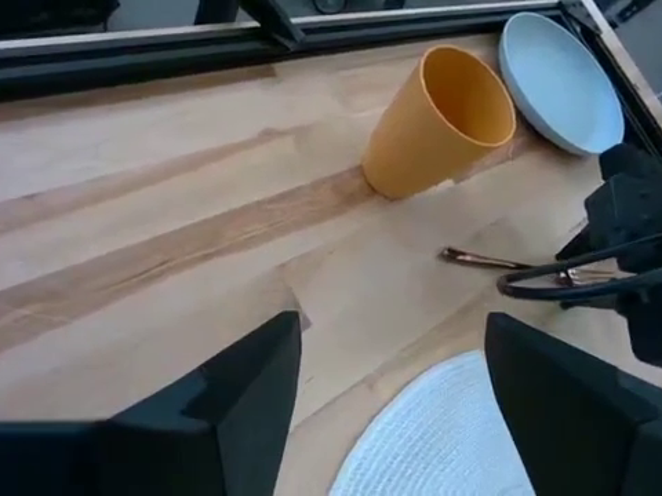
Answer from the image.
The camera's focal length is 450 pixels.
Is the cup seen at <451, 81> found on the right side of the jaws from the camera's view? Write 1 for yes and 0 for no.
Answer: 1
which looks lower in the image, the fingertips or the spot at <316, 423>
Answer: The spot at <316, 423> is lower in the image.
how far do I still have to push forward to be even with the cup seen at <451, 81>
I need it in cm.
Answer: Roughly 24.6 cm ahead of the tips.
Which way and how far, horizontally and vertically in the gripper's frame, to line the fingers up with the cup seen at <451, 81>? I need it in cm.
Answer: It's 6.0 cm to the right and 6.1 cm up.
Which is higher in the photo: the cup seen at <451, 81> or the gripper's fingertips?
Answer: The cup seen at <451, 81> is higher in the photo.
